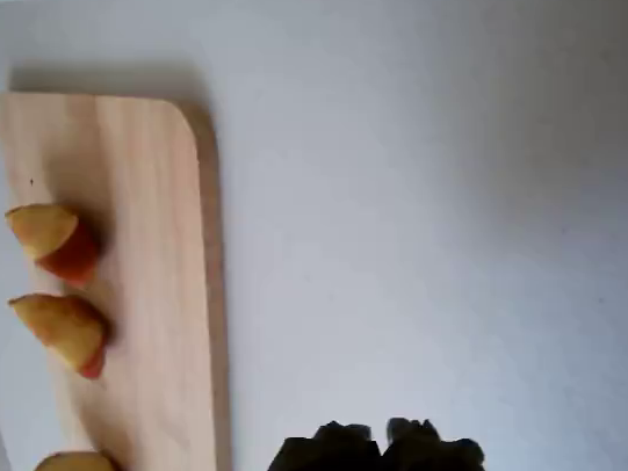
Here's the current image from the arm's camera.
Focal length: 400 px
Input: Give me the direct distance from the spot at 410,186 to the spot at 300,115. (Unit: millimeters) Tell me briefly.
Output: Around 42 mm, point to point.
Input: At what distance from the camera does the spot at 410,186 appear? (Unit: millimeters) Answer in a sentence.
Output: The depth is 118 mm.
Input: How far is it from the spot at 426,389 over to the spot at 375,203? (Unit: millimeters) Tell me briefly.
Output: Estimated: 63 mm.
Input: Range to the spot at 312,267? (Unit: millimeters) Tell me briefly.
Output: Roughly 143 mm.
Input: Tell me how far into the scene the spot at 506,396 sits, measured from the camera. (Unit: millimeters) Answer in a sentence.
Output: I'd say 118 mm.
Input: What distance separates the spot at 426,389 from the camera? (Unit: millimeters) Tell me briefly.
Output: Approximately 130 mm.
